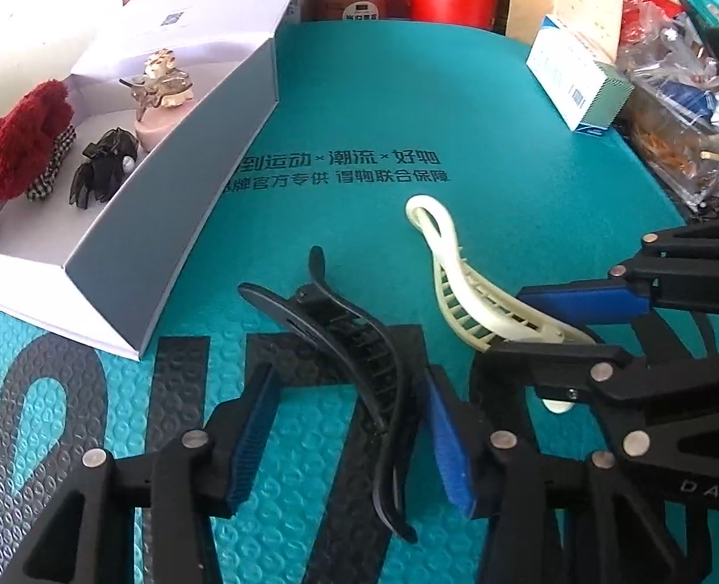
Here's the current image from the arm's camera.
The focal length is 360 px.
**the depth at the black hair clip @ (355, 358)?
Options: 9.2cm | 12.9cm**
12.9cm

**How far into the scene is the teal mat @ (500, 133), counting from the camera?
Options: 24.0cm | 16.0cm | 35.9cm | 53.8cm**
24.0cm

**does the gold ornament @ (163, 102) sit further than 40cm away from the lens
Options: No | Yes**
No

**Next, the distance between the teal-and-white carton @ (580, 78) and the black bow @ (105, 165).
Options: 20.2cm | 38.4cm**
38.4cm

